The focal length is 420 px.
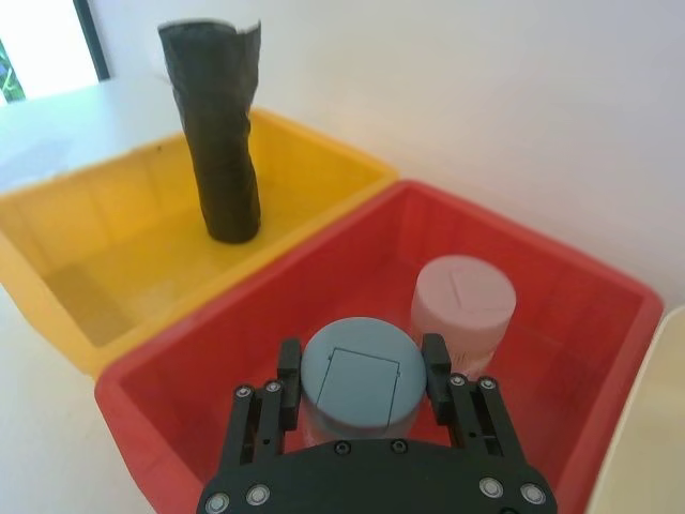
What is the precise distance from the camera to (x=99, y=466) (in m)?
0.196

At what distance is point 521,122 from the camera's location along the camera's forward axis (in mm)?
276

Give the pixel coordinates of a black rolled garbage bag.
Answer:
(219,140)

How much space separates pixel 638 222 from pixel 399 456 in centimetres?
24.1

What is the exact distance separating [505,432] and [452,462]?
3.2cm

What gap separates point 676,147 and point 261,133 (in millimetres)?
295

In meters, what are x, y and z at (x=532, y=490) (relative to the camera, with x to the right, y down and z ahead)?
(0.045, 0.055, 0.098)

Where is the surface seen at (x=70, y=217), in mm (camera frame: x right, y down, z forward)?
(-195, -29, 304)

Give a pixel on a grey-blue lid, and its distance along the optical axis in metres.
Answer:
(362, 375), 0.147 metres

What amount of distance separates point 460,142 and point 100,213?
0.909 ft

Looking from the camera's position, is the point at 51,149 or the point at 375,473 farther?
the point at 51,149

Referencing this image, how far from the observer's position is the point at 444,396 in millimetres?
142

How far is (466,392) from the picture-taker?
0.462 ft

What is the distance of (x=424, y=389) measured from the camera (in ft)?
0.479

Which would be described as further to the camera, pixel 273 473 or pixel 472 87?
pixel 472 87

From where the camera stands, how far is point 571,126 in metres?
0.258

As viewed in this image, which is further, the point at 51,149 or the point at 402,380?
the point at 51,149

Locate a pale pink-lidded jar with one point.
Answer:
(463,304)

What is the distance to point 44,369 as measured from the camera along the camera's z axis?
0.235 m

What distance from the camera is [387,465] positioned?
103mm
